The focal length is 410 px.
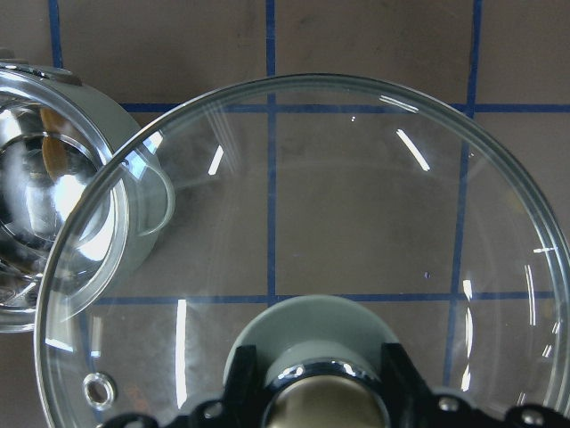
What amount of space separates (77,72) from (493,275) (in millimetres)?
521

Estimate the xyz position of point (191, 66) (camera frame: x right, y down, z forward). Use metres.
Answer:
(-0.112, -0.165, 0.469)

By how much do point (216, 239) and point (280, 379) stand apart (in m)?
0.36

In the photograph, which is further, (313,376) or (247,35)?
(247,35)

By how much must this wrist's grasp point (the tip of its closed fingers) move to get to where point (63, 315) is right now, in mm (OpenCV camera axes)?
(-113, -13, 25)

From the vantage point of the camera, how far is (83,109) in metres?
0.36

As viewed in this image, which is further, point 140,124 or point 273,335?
point 140,124

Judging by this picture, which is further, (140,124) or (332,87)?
(140,124)

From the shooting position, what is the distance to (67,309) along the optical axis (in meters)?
0.18

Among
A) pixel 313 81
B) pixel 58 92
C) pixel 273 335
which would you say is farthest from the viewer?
pixel 58 92

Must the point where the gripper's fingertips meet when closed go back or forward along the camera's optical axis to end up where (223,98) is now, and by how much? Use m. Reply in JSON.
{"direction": "forward", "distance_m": 0.022}

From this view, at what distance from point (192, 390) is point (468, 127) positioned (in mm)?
406

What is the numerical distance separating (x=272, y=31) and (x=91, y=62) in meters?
0.21

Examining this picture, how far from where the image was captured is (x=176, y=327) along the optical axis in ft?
1.54

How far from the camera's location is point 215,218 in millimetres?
471

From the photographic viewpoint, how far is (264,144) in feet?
1.32

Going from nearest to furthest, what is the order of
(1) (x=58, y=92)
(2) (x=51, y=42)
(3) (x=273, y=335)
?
1. (3) (x=273, y=335)
2. (1) (x=58, y=92)
3. (2) (x=51, y=42)

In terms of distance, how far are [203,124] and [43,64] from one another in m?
0.38

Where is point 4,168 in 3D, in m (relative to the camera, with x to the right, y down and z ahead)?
(-0.310, -0.046, 0.444)

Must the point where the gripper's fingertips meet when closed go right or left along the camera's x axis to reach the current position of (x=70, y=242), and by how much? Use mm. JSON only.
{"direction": "left", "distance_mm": 106}

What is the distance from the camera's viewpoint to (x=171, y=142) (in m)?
0.19

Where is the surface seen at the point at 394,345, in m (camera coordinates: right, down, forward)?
(0.038, 0.049, 0.150)

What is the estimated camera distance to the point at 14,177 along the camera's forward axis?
0.45 m

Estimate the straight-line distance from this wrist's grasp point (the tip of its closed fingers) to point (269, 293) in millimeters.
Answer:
368

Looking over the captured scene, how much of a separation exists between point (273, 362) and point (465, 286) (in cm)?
39.3

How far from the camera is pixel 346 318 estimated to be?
0.15 meters

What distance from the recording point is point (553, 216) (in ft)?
0.60
